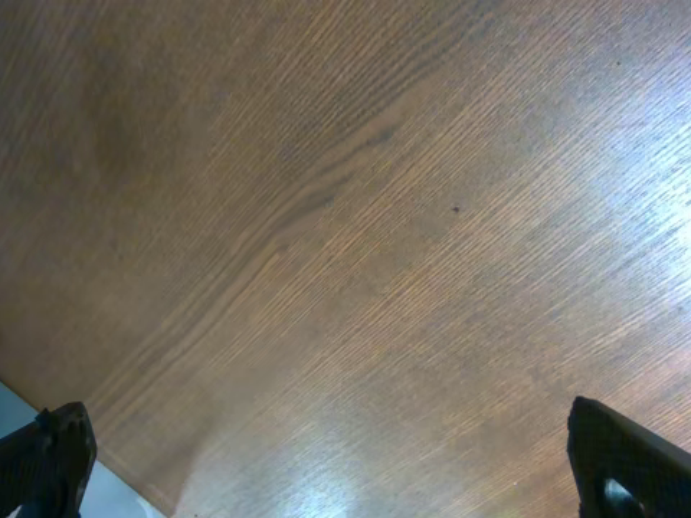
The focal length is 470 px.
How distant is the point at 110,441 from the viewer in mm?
379

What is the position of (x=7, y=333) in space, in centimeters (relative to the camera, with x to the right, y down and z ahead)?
(-26.7, 5.9, 35.1)

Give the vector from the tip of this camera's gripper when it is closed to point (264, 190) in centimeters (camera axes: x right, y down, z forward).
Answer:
(-4.5, -7.7, 19.1)

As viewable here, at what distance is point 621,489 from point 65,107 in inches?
12.90

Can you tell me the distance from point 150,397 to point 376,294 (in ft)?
0.657

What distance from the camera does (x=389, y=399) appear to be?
33.1cm

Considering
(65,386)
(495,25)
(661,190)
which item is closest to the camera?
(495,25)

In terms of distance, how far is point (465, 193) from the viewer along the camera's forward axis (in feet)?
0.896

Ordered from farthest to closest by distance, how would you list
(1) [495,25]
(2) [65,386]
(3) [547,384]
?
(2) [65,386] → (3) [547,384] → (1) [495,25]

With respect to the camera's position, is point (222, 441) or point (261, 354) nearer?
point (261, 354)

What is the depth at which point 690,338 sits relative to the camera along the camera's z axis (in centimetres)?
29.1

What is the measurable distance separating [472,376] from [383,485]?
0.119 meters

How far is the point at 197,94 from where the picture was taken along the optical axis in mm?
269

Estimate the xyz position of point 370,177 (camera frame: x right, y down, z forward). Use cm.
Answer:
(1.4, -4.8, 27.6)

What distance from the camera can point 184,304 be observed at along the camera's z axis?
322 millimetres

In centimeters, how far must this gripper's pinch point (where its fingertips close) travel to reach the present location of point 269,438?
28.6

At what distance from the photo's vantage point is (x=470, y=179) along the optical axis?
0.887 feet

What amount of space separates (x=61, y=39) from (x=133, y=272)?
0.151m

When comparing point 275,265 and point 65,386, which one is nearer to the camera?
point 275,265

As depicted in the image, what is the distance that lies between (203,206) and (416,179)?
0.134 metres

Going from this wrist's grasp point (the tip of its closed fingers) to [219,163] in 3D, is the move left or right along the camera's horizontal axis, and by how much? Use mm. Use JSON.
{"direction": "left", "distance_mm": 72}

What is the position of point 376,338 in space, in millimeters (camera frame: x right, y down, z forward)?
(20, 53, 314)

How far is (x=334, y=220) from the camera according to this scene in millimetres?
288

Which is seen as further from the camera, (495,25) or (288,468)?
(288,468)

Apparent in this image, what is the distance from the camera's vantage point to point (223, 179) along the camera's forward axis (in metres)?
0.286

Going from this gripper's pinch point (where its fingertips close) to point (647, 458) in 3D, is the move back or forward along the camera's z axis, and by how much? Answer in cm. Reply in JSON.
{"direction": "back", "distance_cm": 2.3}

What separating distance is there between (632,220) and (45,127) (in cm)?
35.9
